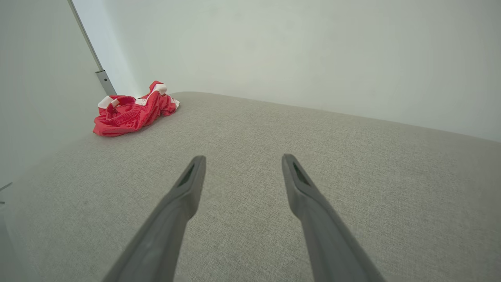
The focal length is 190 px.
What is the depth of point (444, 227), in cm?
16.7
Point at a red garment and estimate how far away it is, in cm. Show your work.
Pixel: (127, 112)
Edges: (94, 122), (171, 98)
Size in pixels = √((171 - 94)² + (122 - 98)²) = 81 px
Real size ≈ 16.6 cm
Depth = focal length · real size / size in pixels = 190 · 16.6 / 81 = 38.9 cm
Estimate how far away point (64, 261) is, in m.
0.203
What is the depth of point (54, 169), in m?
0.344
